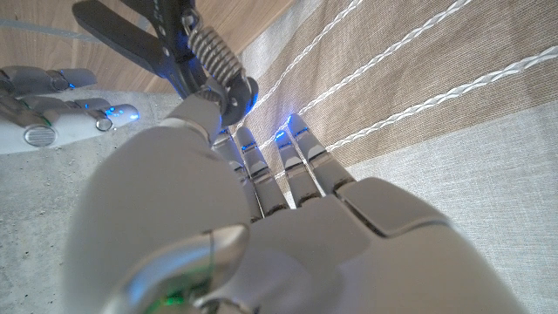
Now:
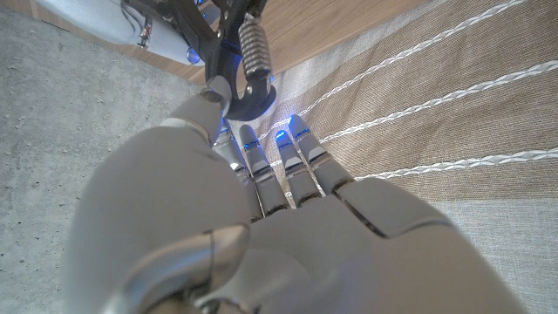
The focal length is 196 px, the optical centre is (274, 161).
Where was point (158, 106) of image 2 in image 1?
[122, 131]
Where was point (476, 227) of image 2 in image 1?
[452, 157]
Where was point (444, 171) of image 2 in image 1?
[415, 114]
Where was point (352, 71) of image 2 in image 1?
[309, 35]
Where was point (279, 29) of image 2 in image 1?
[221, 11]
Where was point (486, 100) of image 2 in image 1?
[441, 33]
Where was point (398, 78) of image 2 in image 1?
[356, 30]
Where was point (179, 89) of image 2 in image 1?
[137, 105]
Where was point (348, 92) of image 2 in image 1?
[310, 58]
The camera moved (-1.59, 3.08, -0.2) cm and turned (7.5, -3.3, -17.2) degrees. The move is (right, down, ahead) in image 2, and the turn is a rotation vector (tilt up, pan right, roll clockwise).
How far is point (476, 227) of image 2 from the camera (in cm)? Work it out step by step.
In image 1: (452, 157)
Lens distortion: small, but non-square pixels can throw off triangulation
Estimated depth ≈ 29.3 cm
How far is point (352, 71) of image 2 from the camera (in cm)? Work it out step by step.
In image 1: (309, 35)
Lens distortion: small, but non-square pixels can throw off triangulation
Estimated depth ≈ 46.1 cm
